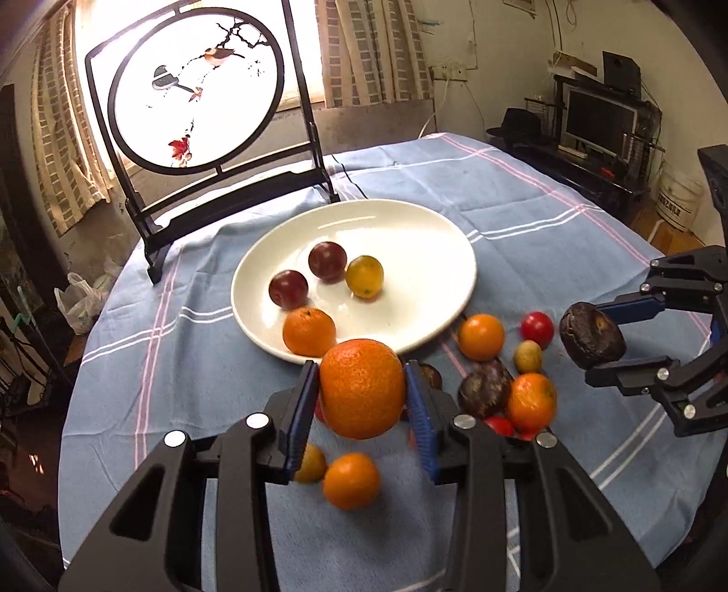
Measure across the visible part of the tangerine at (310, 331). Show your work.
Real size ≈ 4.2 cm
Endpoints: (282, 328), (335, 335)
Size in the image = sqrt((335 - 282)^2 + (335 - 328)^2) = 53 px
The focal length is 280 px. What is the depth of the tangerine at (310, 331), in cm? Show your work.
Depth = focal length * real size / size in the image = 280 * 4.2 / 53 = 22.2 cm
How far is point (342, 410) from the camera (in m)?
0.102
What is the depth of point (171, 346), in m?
0.267
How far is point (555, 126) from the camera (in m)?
1.029
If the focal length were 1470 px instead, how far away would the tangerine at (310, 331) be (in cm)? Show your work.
Depth = focal length * real size / size in the image = 1470 * 4.2 / 53 = 116.5 cm
